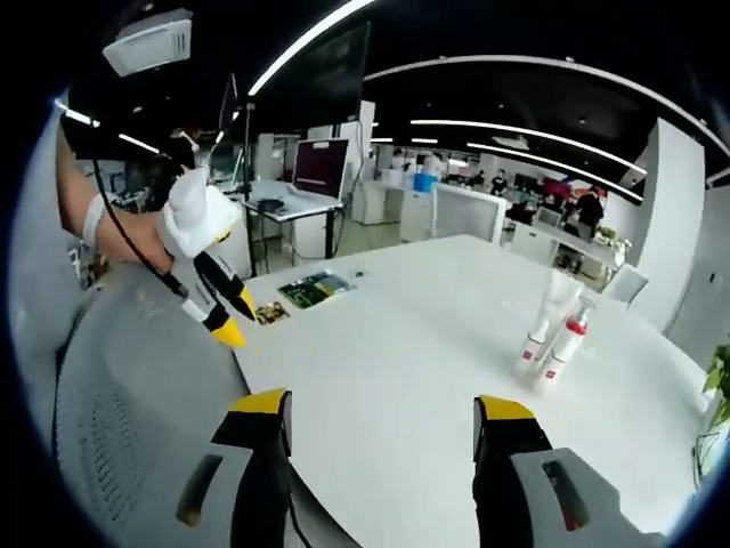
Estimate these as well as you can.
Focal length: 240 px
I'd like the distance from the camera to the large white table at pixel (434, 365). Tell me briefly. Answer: About 365 millimeters from the camera.
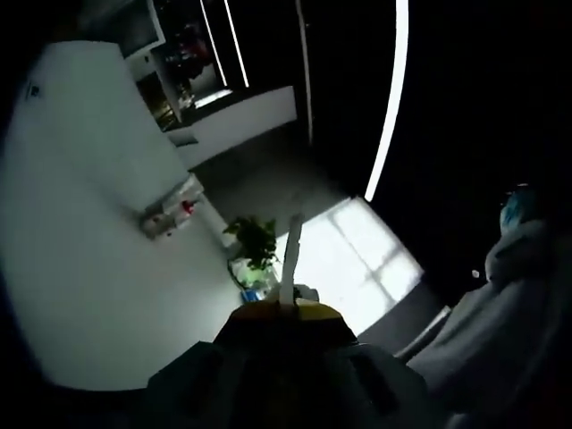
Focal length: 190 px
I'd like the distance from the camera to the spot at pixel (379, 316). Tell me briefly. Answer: About 2073 millimeters from the camera.
